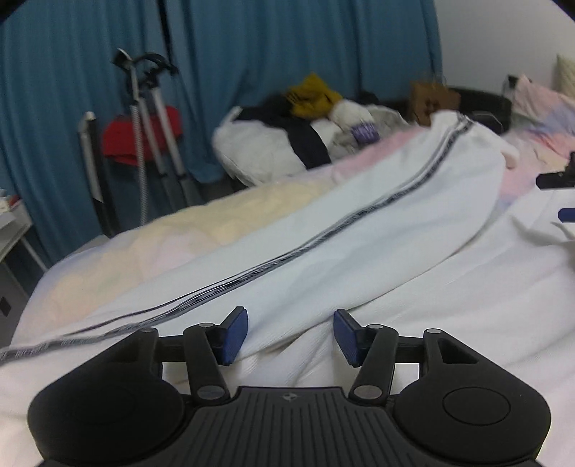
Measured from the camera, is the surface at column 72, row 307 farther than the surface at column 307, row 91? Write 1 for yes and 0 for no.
0
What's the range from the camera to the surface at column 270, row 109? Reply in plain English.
The photo places the surface at column 270, row 109 at a depth of 1080 mm.
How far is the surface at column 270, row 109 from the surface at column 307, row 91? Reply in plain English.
The straight-line distance between the surface at column 270, row 109 and the surface at column 307, row 91 is 180 mm.
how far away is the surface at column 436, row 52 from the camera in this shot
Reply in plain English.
Looking through the camera, the surface at column 436, row 52 is about 1408 mm away.
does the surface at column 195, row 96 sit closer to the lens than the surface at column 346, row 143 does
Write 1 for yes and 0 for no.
0
